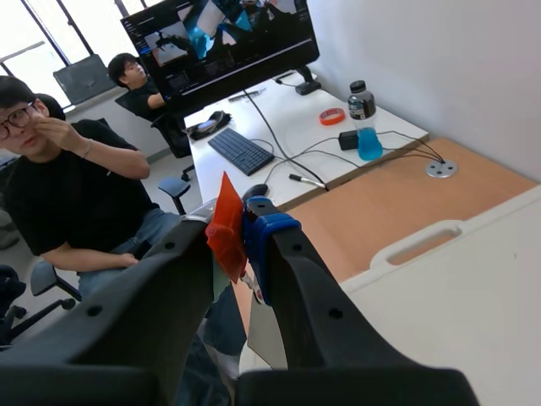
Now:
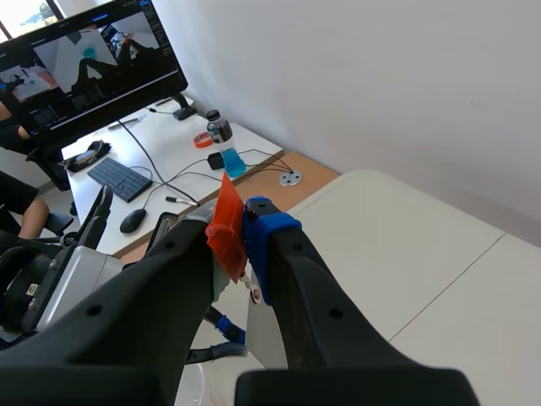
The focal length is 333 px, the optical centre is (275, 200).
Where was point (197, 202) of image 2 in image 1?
[324, 184]
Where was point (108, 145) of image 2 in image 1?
[229, 115]
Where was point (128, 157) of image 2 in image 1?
[248, 129]
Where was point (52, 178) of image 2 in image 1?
[170, 145]
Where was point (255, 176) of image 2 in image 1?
[395, 162]
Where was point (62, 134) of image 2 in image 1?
[191, 102]
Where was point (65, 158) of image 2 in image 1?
[188, 126]
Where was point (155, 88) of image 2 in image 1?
[286, 57]
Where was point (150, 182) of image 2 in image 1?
[272, 156]
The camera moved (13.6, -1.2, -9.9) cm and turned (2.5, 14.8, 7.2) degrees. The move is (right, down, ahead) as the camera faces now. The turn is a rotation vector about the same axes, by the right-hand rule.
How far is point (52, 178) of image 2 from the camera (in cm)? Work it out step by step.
In image 1: (170, 145)
Lens distortion: small
Corrected for the turn = (170, 145) rotated by (-2.5, -14.8, -7.2) degrees = (59, 175)
Disparity in x = 59 - 52 = 7 px, too small to triangulate
Depth by eye ≈ 229.1 cm
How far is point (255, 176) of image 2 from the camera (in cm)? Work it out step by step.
In image 1: (395, 162)
Lens distortion: small
Corrected for the turn = (395, 162) rotated by (-2.5, -14.8, -7.2) degrees = (300, 170)
Disparity in x = 300 - 255 = 45 px
Pixels from centre = 300 - 275 = 25 px
Depth = (focal length · move right - pixels from centre · move ahead) / disparity = (333 · 13.6 - 25 · (-9.9)) / 45 = (4528.8 - (-247.5)) / 45 = 4776.3 / 45 = 106.1 cm
